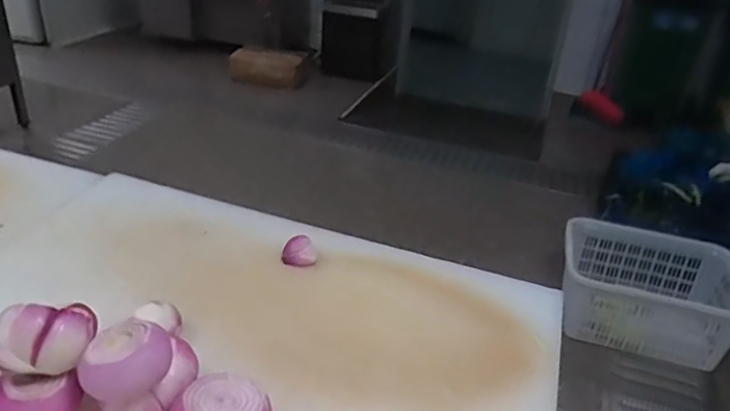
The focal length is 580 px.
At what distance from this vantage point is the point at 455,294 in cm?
83.1

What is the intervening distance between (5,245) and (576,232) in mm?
1727

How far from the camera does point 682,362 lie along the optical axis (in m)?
1.793

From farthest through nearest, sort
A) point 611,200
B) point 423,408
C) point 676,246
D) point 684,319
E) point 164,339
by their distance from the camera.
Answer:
point 611,200 > point 676,246 > point 684,319 > point 423,408 > point 164,339

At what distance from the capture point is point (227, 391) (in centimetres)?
60.5

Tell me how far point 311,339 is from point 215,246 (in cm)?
22.3

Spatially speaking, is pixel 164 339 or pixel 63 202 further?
pixel 63 202

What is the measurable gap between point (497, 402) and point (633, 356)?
1331mm

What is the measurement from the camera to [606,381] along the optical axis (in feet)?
5.719

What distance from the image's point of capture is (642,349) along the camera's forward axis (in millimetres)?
1828

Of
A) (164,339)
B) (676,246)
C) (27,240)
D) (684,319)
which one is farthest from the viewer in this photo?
(676,246)

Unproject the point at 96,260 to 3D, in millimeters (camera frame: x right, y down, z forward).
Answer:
(-371, 76, 815)

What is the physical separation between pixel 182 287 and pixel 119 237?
0.150m

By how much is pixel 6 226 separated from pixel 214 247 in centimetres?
30.7

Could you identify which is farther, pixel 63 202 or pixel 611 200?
pixel 611 200

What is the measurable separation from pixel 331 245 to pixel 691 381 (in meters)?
1.432

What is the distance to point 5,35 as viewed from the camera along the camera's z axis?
2.444 metres

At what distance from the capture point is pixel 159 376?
0.577m

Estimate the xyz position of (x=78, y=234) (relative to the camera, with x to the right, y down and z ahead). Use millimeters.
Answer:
(-413, 42, 851)

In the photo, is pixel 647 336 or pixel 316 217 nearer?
pixel 647 336

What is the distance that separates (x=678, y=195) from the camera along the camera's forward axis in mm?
2218

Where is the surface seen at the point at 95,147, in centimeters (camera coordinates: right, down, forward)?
(-121.8, -26.3, 265.6)

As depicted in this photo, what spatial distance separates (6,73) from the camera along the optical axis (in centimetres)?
250.7
